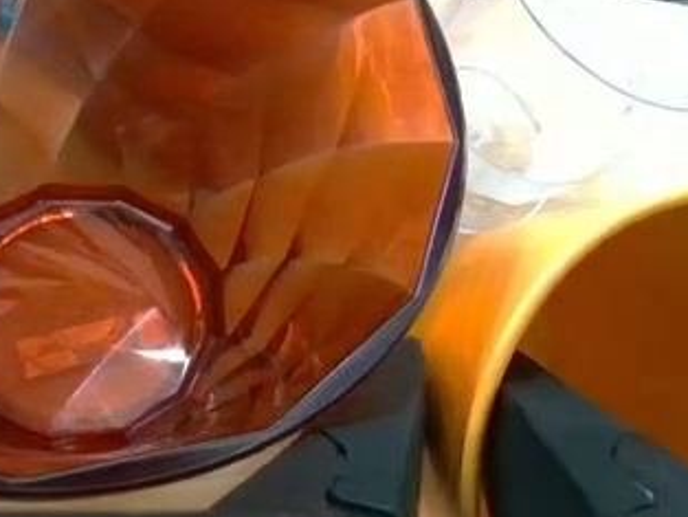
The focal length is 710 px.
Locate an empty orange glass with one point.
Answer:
(62, 179)

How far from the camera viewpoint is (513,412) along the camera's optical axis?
8.2 cm

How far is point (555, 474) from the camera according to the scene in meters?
0.069

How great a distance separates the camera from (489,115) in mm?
239

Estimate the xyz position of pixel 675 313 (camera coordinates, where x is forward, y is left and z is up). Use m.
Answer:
(0.121, -0.058, -0.010)

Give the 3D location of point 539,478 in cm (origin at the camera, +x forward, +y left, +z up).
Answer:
(7.4, -2.1, -2.3)

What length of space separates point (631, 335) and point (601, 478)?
0.072 meters

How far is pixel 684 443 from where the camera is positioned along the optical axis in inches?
4.94

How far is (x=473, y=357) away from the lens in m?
0.083

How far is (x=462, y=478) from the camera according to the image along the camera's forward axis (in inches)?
3.29

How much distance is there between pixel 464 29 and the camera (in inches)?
10.00

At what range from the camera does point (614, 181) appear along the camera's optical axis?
0.247 meters
